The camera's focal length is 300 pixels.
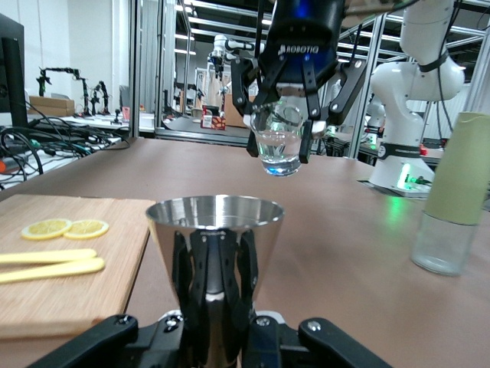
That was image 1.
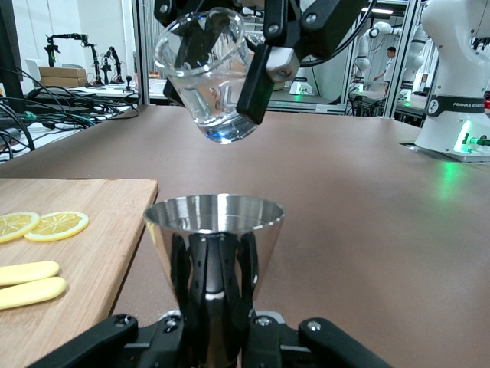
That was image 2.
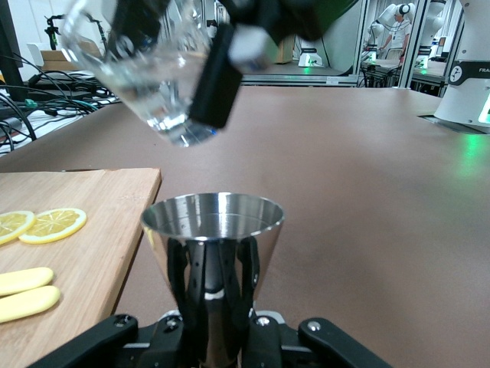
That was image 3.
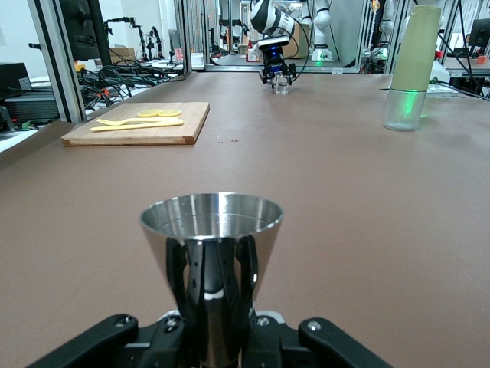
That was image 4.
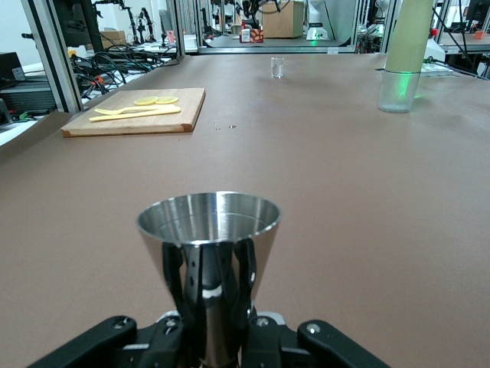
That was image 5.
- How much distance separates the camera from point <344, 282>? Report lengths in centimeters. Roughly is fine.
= 23
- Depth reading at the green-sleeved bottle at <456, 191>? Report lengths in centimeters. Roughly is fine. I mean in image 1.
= 41
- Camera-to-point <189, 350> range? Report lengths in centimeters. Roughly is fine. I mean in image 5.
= 10
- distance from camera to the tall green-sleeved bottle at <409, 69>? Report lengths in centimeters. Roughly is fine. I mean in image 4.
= 59
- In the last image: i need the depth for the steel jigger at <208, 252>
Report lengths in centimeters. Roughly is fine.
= 9
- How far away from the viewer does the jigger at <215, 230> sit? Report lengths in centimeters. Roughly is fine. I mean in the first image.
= 9
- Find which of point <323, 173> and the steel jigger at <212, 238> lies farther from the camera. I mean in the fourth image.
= point <323, 173>
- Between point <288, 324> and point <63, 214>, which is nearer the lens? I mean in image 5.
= point <288, 324>
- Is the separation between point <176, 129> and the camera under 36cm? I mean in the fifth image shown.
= No.
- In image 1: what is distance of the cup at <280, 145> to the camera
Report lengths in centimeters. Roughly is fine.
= 30
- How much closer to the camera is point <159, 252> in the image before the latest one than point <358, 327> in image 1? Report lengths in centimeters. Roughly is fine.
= 21
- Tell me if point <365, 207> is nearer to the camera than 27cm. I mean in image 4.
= No.
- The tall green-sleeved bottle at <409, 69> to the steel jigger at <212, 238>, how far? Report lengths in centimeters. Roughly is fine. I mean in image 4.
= 65
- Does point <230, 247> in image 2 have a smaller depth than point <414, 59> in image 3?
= Yes.
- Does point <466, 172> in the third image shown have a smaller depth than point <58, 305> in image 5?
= No.
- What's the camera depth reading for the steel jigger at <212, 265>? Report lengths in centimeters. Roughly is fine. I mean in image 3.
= 9
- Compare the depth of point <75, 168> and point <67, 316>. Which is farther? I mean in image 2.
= point <75, 168>
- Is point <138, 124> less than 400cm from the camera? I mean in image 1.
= Yes.
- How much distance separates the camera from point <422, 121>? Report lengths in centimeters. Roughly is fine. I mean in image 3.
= 79
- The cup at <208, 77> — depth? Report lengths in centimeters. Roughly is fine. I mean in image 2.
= 21
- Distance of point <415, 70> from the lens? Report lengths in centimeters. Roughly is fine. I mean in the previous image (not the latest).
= 58
